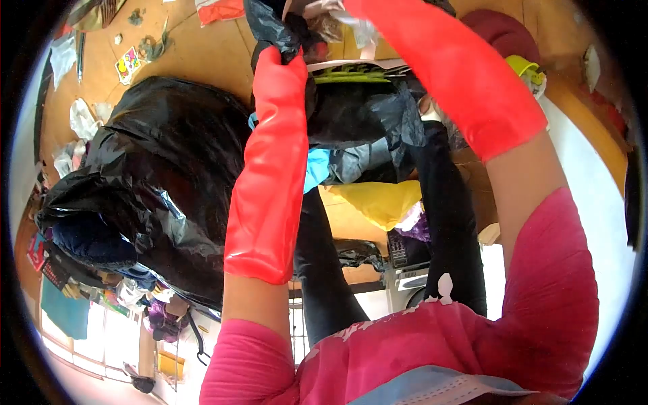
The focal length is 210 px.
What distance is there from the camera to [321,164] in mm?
576

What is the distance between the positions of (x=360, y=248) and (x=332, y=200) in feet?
1.709

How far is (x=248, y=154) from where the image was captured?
283mm

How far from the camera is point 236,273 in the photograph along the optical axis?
0.236m

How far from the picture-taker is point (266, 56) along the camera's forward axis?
251 mm

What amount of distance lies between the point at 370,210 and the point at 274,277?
0.552m

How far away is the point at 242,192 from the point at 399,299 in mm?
1329

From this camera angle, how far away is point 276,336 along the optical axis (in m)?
0.191

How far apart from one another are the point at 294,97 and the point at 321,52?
0.220m

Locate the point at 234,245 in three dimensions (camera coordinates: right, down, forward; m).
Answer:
(-0.119, 0.060, 0.250)

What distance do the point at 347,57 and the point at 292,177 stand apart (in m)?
0.328

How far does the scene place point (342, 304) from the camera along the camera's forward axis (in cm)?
52.0

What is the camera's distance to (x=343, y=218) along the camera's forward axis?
1227mm

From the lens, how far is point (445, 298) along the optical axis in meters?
0.196

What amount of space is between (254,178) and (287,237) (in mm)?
89

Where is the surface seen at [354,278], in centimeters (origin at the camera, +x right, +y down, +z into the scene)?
(29.3, 78.2, 193.6)

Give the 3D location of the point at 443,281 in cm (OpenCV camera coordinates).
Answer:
(14.5, 10.1, 21.0)

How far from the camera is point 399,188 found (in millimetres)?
699
